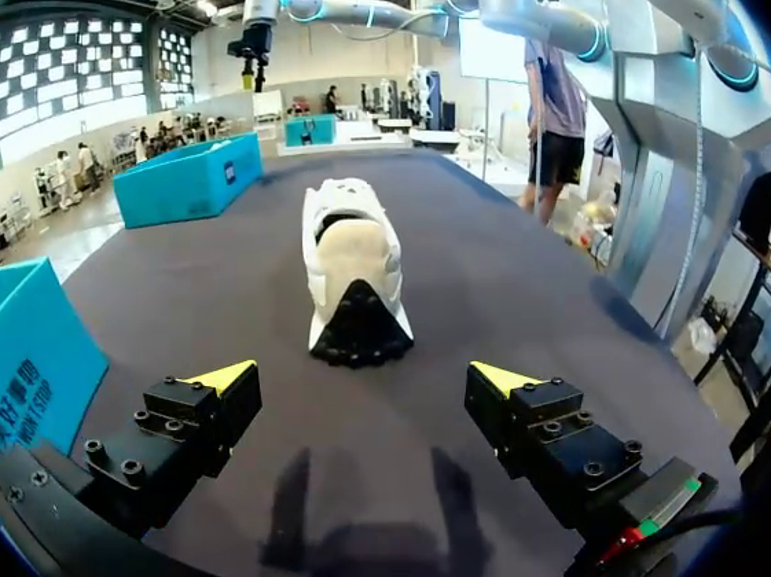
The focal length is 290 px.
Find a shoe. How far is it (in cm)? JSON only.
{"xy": [353, 265], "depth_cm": 20.5}
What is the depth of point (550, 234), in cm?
44.4
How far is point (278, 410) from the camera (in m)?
0.199
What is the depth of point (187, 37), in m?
4.635
